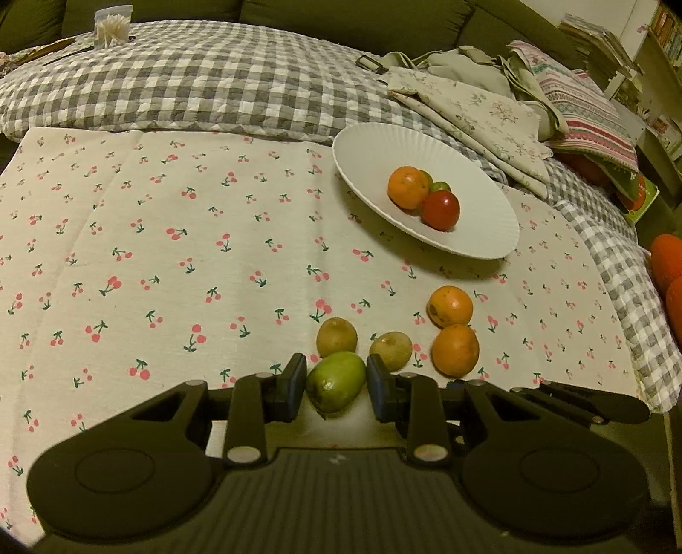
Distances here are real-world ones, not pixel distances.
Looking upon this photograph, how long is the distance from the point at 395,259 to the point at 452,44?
30.41 inches

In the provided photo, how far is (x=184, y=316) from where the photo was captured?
0.185 metres

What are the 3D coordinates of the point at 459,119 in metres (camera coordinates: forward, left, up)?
(0.380, -0.172, 0.235)

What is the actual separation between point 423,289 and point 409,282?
1.3 cm

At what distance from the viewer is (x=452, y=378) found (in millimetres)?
212

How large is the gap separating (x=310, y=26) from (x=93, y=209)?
69.6 cm

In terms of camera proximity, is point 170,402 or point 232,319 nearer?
point 170,402

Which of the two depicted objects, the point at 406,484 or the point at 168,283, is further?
the point at 168,283

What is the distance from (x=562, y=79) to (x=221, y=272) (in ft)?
2.600

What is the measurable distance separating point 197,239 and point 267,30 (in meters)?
0.626

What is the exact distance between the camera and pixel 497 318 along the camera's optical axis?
0.262 metres

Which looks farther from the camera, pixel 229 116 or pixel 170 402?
pixel 229 116

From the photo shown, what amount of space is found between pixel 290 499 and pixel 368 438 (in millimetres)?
136

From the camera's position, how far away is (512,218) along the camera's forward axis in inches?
12.14

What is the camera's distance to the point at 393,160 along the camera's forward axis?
1.117 ft

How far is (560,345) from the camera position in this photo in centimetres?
26.6

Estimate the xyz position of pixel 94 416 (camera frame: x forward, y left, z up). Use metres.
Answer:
(0.129, 0.138, -0.074)

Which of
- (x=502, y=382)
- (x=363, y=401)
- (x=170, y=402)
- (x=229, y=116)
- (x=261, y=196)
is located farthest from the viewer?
(x=229, y=116)

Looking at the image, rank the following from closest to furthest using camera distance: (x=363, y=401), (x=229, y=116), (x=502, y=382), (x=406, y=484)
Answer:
(x=406, y=484) → (x=363, y=401) → (x=502, y=382) → (x=229, y=116)

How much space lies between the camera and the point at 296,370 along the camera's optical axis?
13.5 centimetres

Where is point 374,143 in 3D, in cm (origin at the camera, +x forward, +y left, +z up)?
(33.0, -4.2, 16.1)

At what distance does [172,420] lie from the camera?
6.9 centimetres

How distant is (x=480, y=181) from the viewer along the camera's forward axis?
34.5 cm
